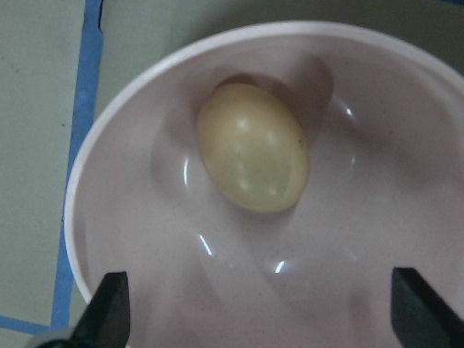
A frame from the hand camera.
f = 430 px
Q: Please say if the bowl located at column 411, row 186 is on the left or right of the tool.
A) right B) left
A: A
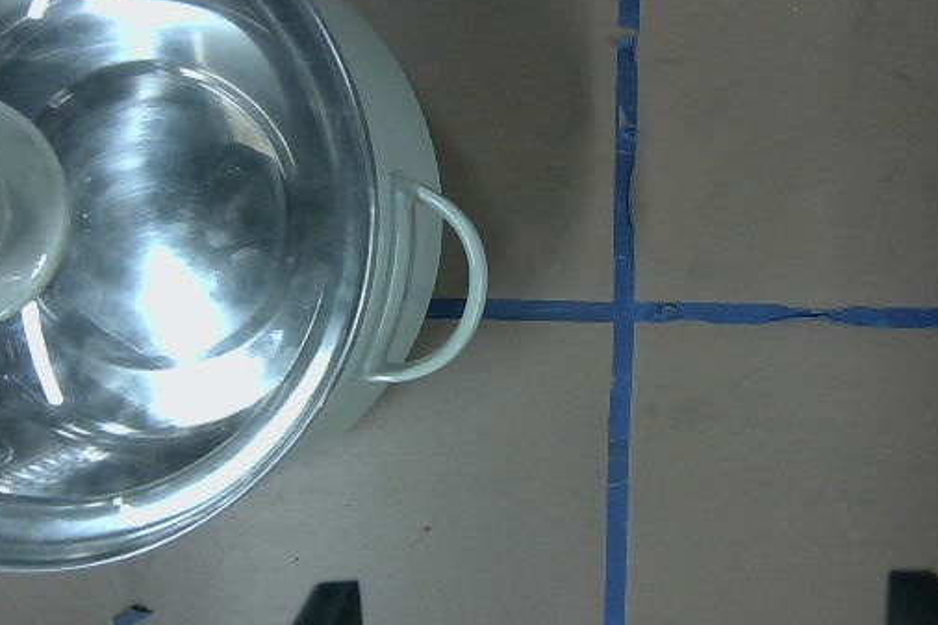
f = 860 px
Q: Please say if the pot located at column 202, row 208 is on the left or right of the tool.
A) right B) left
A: B
